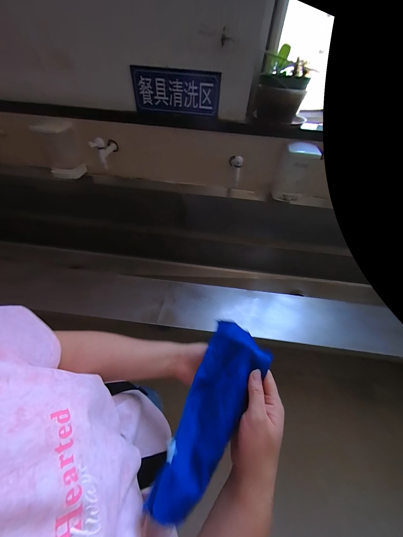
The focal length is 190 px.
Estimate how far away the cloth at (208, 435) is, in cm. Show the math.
Opposite edges: (249, 333), (159, 524)
Physical size ≈ 31.9 cm
Apparent size = √((249 − 159)² + (524 − 333)²) = 211 px
Distance = focal length × physical size / apparent size = 190 × 31.9 / 211 = 28.7 cm
